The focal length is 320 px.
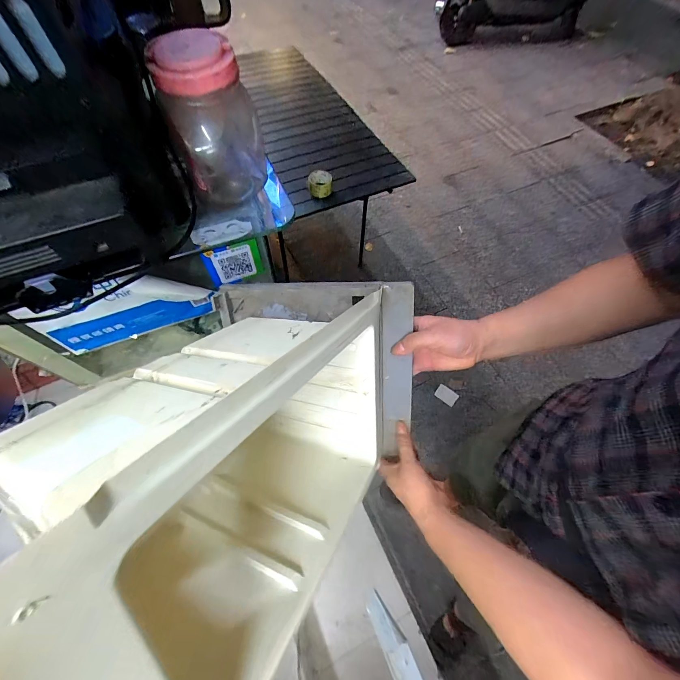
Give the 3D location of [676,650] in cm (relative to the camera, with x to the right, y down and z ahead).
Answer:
(25.9, 23.9, 24.3)

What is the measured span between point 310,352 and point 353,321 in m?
0.092

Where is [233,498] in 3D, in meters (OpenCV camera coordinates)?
(-0.143, 0.213, 0.425)

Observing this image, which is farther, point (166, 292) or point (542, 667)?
point (166, 292)

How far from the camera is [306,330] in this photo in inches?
15.48

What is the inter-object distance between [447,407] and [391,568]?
0.652 metres

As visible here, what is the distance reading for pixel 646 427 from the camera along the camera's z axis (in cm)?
27.2

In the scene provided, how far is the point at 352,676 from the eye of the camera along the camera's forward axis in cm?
90.2

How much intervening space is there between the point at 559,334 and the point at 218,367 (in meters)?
0.432

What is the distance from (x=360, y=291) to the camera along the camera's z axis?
0.448m

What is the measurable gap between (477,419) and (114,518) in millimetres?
1464

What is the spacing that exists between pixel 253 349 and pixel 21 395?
1.390 metres

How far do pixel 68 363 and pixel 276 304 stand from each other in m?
0.511

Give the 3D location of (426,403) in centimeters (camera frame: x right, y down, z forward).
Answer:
(38.2, 28.3, 139.7)

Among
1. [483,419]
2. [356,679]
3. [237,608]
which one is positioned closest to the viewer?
[237,608]

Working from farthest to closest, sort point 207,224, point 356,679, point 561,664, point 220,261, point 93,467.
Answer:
point 356,679
point 220,261
point 207,224
point 561,664
point 93,467

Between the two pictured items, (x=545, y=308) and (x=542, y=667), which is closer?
(x=542, y=667)

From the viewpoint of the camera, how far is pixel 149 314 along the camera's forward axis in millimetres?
615

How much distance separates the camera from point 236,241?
559 mm

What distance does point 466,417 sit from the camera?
4.574ft

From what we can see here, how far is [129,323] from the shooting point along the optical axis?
2.010 ft

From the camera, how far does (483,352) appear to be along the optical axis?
0.445 metres

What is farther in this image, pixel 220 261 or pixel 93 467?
pixel 220 261
